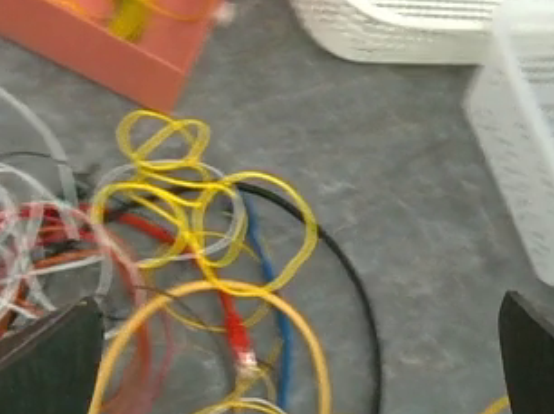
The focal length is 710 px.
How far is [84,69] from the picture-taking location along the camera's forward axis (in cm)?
52.5

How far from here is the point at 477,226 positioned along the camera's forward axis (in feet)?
2.008

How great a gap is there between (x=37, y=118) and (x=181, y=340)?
0.188 m

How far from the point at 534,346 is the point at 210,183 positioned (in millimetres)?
390

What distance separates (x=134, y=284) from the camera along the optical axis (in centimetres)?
46.3

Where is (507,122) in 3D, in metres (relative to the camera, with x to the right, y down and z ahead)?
(0.194, -0.071, 0.588)

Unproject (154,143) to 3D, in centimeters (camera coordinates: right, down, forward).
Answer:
(-8.9, -4.6, 52.7)

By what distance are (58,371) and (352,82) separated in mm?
542

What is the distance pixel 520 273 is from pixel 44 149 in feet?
1.309

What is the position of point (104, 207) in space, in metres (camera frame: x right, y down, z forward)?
(-0.115, 0.000, 0.479)

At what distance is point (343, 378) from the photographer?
498 mm

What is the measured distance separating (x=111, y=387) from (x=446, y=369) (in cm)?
25.1

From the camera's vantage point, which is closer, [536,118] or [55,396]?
[55,396]

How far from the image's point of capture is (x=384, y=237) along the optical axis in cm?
57.0

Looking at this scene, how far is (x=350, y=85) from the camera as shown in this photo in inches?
24.95

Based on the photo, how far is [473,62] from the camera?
2.236 feet

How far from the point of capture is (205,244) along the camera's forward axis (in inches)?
19.84

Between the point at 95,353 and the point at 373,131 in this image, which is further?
the point at 373,131

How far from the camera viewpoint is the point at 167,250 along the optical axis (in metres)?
0.490

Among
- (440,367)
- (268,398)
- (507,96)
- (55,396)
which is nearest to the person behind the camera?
(55,396)

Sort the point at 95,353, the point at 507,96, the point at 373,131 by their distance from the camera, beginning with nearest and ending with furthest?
the point at 95,353 < the point at 507,96 < the point at 373,131

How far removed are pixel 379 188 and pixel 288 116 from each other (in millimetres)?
96

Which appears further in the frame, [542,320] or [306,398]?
[306,398]
